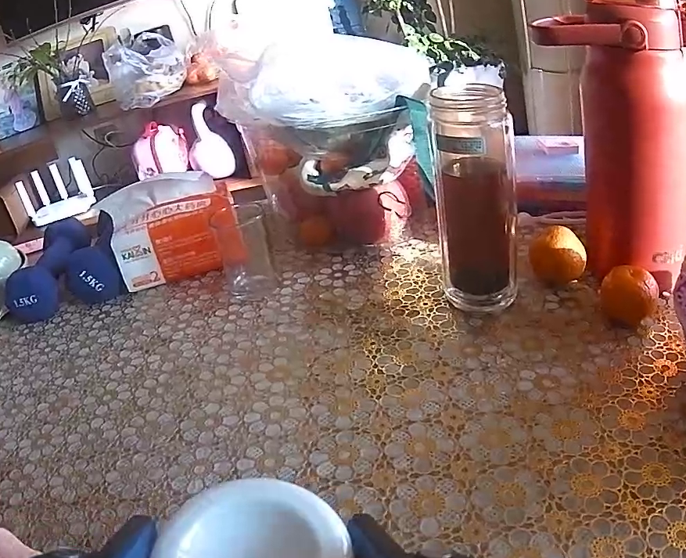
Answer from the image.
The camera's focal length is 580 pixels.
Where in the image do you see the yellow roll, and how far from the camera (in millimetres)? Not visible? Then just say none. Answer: none
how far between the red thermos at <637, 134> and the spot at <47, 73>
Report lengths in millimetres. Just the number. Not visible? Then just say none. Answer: 1961
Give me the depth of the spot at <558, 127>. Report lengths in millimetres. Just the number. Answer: 1687
